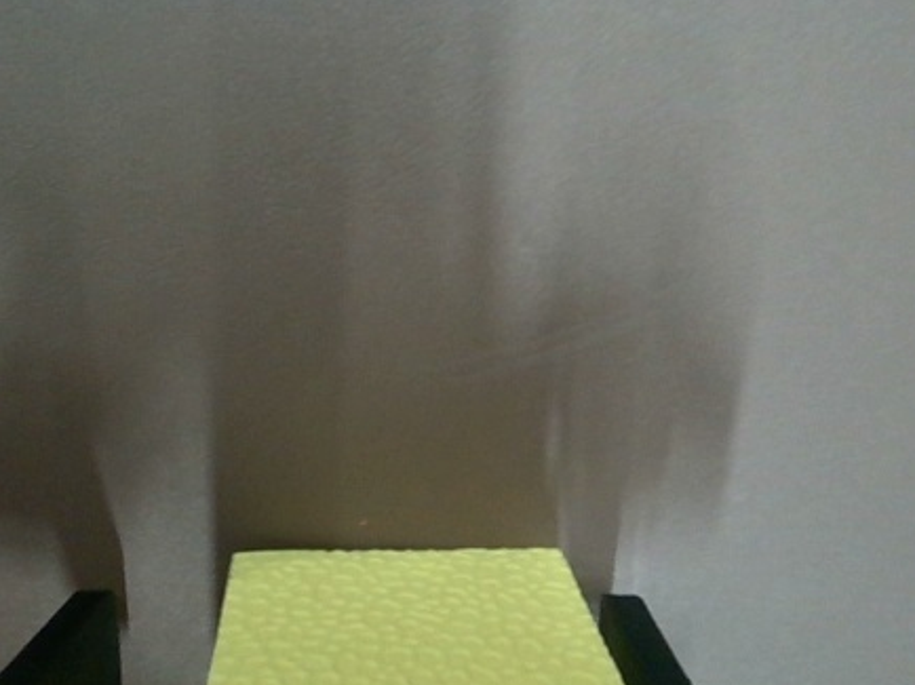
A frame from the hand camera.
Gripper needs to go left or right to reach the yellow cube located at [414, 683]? I'm going with right.
